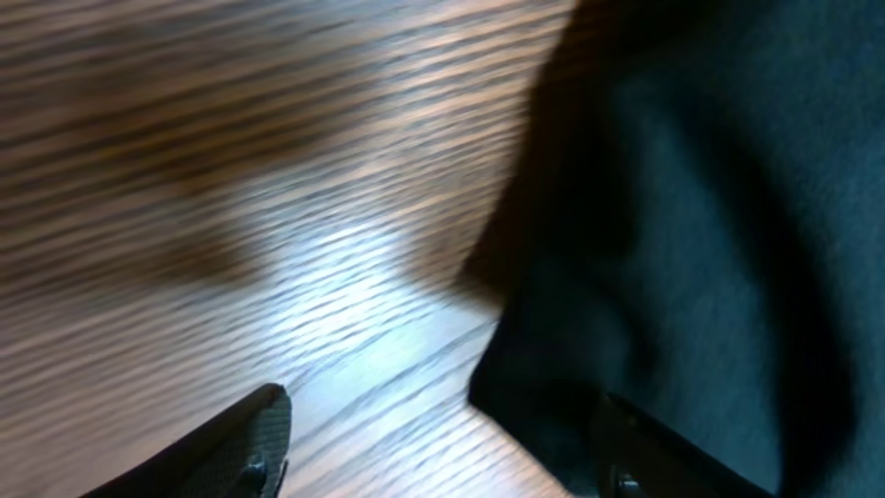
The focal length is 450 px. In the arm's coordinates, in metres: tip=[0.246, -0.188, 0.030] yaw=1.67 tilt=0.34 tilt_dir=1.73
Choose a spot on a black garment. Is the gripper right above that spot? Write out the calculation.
Black garment: pixel (696, 306)
Spot straight below the gripper: (394, 311)
Gap right in the image ≈ 0.055 m
Gap up in the image ≈ 0.019 m
Image right, in the arm's axes = (cos(yaw), sin(yaw)) = (cos(1.67), sin(1.67)) = (-0.099, 0.995)
Image up, in the arm's axes = (-sin(yaw), cos(yaw)) = (-0.995, -0.099)
Move = gap right × image right + gap up × image up = 0.055 × (-0.099, 0.995) + 0.019 × (-0.995, -0.099) = (-0.024, 0.053) m
Goal = tip + move = (0.246, -0.188) + (-0.024, 0.053) = (0.222, -0.135) m
Distance to move = √((-0.024)² + 0.053²) = 0.058 m
Lined up (within 0.02 m)? 0.058 ≥ 0.02, so no
